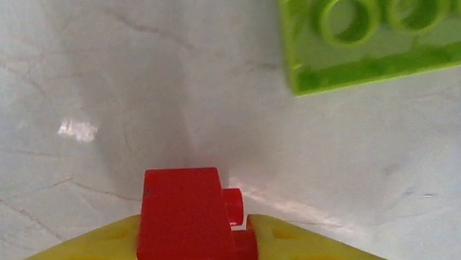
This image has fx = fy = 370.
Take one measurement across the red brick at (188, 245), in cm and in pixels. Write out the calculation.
True size: about 2.4 cm
Opposite edges: (138, 245), (255, 245)
Size in the image = 255 - 138 = 117 px
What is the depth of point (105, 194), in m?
0.116
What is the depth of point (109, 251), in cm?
7.2
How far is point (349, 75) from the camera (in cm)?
9.1
